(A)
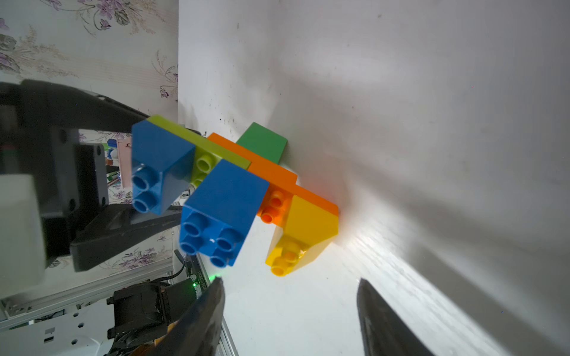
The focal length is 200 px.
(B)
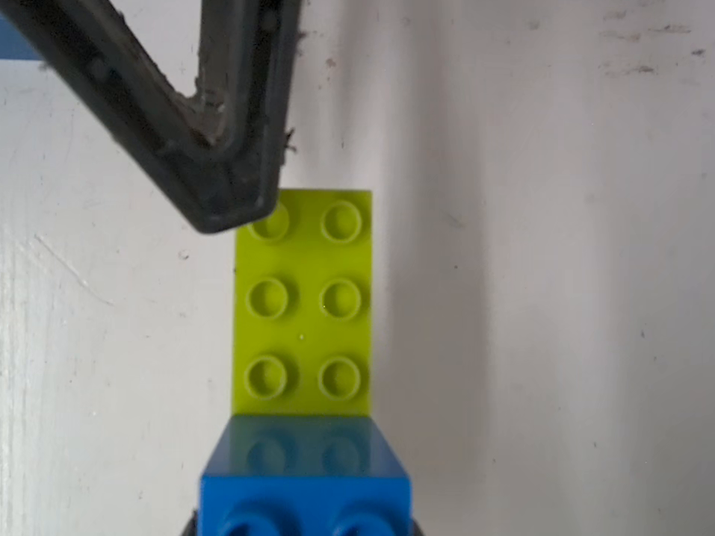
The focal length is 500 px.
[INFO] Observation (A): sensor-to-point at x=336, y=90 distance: 123 millimetres
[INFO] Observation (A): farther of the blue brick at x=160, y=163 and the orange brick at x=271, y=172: the orange brick
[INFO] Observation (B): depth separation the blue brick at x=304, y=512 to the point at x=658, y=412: 153 millimetres
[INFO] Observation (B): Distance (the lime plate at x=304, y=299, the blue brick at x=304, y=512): 47 millimetres
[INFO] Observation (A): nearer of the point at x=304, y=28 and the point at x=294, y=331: the point at x=304, y=28
